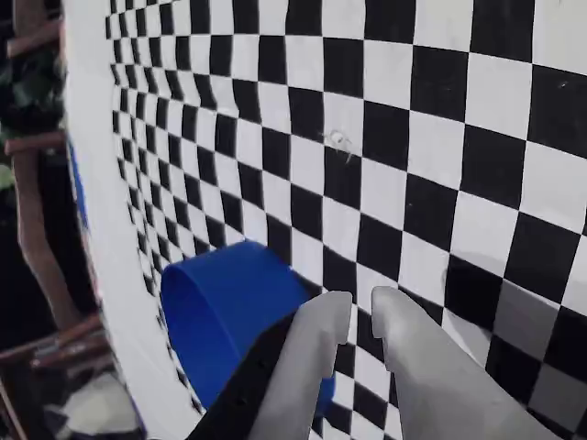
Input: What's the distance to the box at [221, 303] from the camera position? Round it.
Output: About 20 centimeters
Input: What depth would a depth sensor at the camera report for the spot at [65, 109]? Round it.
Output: About 52 centimeters
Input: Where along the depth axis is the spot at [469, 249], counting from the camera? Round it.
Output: About 14 centimeters
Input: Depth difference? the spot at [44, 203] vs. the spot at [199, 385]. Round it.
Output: About 49 centimeters
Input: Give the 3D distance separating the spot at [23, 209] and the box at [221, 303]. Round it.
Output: About 72 centimeters
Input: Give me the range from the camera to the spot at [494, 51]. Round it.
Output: About 12 centimeters
